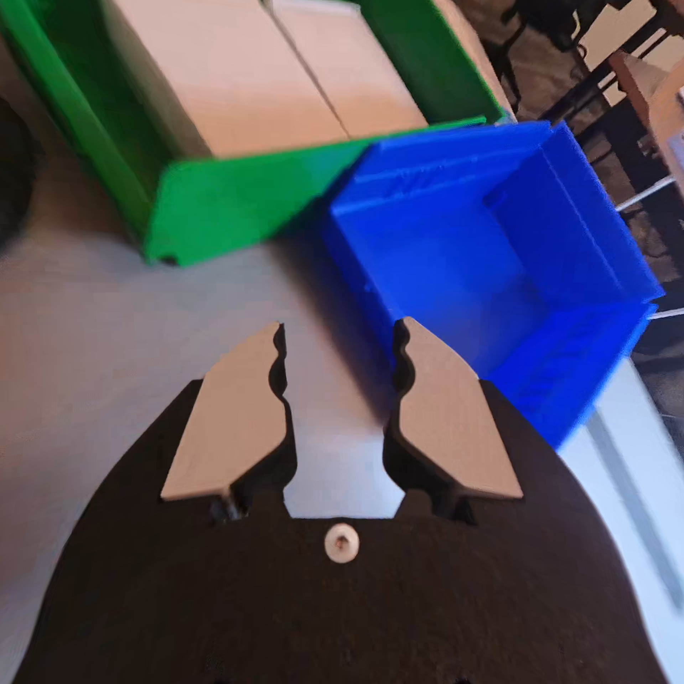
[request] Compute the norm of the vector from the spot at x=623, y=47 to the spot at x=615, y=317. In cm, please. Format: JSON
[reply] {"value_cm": 181.7}
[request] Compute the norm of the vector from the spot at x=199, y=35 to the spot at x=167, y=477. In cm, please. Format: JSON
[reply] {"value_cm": 26.6}
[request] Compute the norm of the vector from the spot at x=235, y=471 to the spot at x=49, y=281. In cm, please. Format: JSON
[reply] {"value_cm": 18.9}
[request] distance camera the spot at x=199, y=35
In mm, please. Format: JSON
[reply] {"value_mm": 187}
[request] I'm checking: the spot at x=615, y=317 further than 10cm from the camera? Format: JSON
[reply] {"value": true}
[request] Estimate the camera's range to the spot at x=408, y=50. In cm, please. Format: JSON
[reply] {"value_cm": 26.9}
